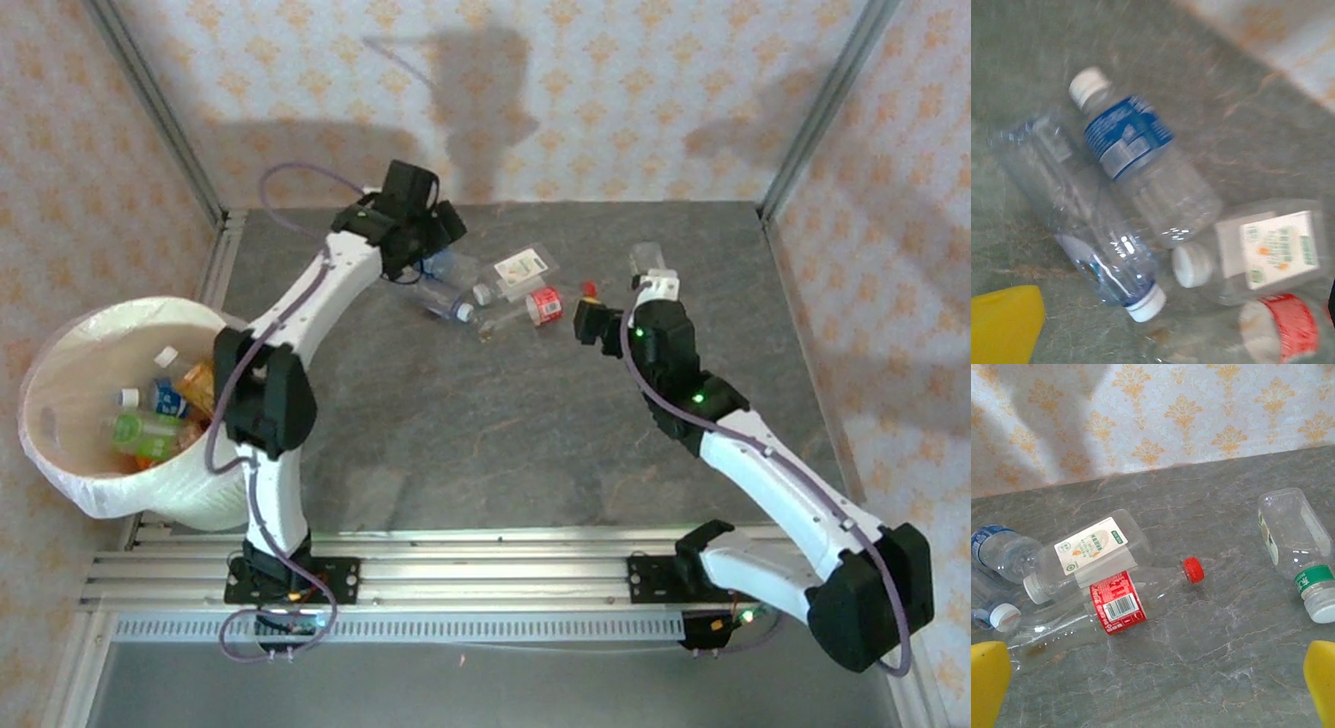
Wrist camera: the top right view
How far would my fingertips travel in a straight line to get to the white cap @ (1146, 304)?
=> 15.8 cm.
